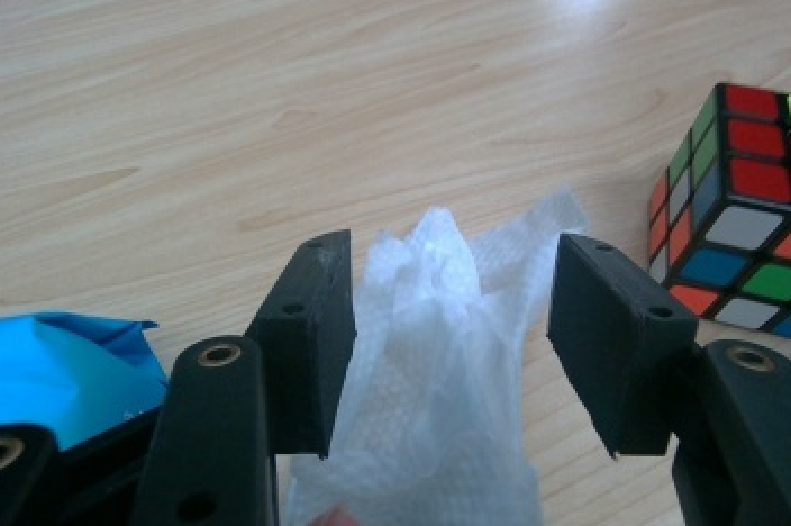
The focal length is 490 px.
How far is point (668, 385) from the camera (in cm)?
7.2
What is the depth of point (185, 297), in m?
0.178
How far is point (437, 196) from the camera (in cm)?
20.6
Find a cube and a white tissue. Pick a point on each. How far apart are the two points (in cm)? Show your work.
Cube: at (767, 241), depth: about 13.6 cm
White tissue: at (428, 464), depth: about 13.4 cm
Difference in the image plane: about 11.3 cm
Depth difference = 13.6 - 13.4 = 0.2 cm
Total distance = sqrt(difference in the image plane^2 + depth difference^2) = sqrt(11.3^2 + 0.2^2) = 11.3 cm
